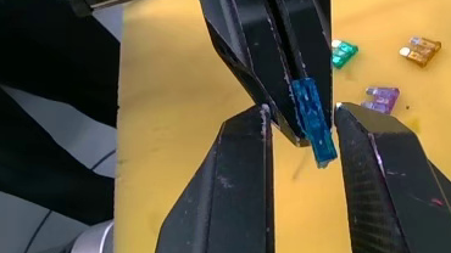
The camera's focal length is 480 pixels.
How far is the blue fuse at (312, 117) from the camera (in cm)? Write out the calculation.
True size: about 1.9 cm
Endpoints: (300, 79), (327, 165)
Size in pixels = sqrt((327 - 300)^2 + (165 - 79)^2) = 90 px
Distance = focal length * true size / size in pixels = 480 * 1.9 / 90 = 10.1 cm
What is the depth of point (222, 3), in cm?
12.4
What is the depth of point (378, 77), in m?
0.290
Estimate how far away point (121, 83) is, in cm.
37.6
